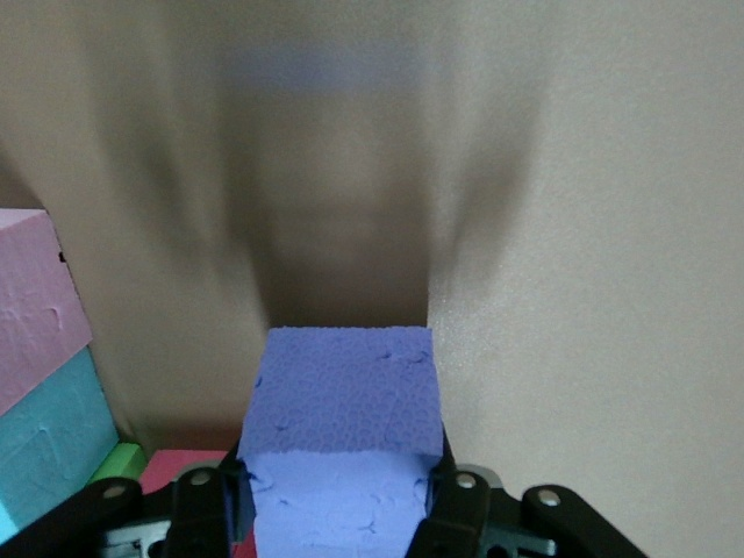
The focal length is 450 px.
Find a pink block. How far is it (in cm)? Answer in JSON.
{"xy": [44, 328], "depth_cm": 17.2}
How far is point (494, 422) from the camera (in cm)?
20.1
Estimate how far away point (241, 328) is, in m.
0.188
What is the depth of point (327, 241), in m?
0.166
